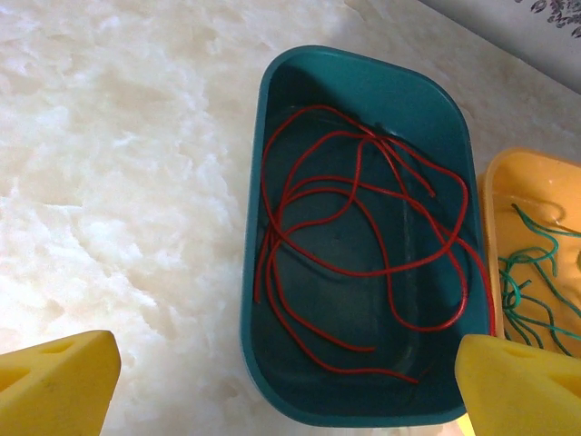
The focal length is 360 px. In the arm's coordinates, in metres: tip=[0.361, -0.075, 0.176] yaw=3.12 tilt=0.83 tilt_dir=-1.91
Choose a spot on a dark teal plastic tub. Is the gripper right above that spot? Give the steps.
Dark teal plastic tub: at (390, 97)
Where the gripper would land: (207, 344)
Gap right in the image ≈ 0.131 m
Gap up in the image ≈ 0.196 m
Image right, in the arm's axes = (cos(yaw), sin(yaw)) = (cos(3.12), sin(3.12)) = (-1.000, 0.022)
Image up, in the arm's axes = (-sin(yaw), cos(yaw)) = (-0.022, -1.000)
Move = gap right × image right + gap up × image up = 0.131 × (-1.000, 0.022) + 0.196 × (-0.022, -1.000) = (-0.135, -0.193) m
Target = tip + move = (0.361, -0.075) + (-0.135, -0.193) = (0.226, -0.268) m
Length of the move = √((-0.135)² + (-0.193)²) = 0.236 m
Lined up (within 0.02 m)? 0.236 ≥ 0.02, so no
